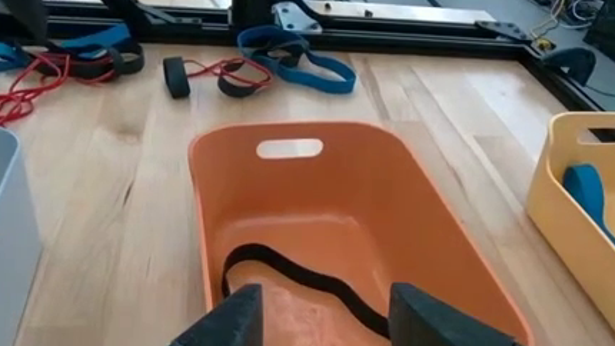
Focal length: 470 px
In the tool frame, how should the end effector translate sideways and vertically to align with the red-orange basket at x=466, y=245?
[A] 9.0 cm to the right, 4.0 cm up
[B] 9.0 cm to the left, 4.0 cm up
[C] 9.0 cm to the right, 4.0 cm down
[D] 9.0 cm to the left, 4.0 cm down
[C]

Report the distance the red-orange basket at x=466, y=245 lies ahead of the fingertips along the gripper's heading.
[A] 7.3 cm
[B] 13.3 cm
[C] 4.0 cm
[B]

